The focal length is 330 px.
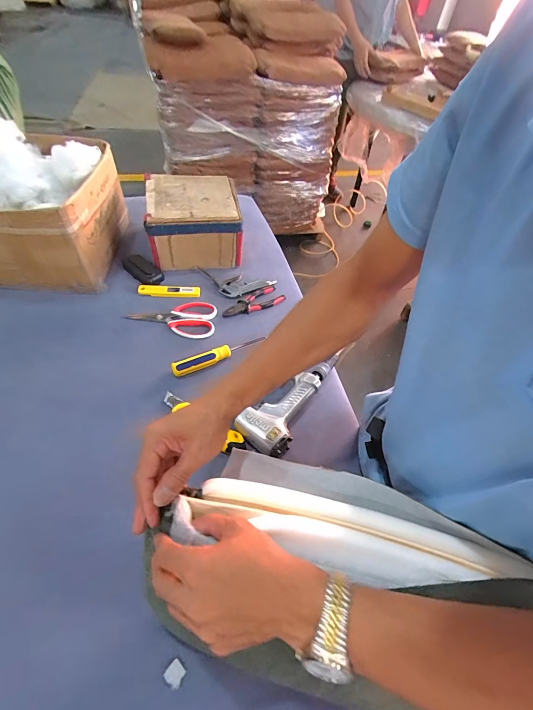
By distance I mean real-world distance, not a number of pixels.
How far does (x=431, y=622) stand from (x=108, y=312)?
70.1 cm

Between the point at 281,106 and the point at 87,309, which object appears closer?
the point at 87,309

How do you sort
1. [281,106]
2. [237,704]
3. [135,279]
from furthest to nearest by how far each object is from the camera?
[281,106], [135,279], [237,704]

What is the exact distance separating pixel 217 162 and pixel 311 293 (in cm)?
159.8

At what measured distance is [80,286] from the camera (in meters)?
0.715

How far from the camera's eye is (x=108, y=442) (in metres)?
0.535

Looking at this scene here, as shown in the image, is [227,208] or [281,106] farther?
[281,106]

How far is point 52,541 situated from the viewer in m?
0.447

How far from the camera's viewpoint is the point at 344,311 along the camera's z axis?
375 mm

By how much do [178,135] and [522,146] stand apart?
1725mm

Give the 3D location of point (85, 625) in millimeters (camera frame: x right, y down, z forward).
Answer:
(-218, 325, 391)

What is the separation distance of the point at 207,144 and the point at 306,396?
1555 mm

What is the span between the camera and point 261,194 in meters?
1.831

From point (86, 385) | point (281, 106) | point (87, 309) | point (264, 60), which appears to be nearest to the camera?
point (86, 385)

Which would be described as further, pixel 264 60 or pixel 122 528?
pixel 264 60

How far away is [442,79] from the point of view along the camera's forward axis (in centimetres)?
194.9

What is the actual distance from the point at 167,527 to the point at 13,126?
84.6cm

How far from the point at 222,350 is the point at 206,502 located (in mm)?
347

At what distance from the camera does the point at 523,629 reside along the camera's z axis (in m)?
0.210

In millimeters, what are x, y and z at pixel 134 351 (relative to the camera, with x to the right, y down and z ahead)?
(-263, -7, 647)

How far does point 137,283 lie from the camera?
75.3 centimetres

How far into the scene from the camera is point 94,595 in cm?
41.0

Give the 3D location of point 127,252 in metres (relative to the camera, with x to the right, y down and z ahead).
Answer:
(-0.343, -0.252, 0.800)
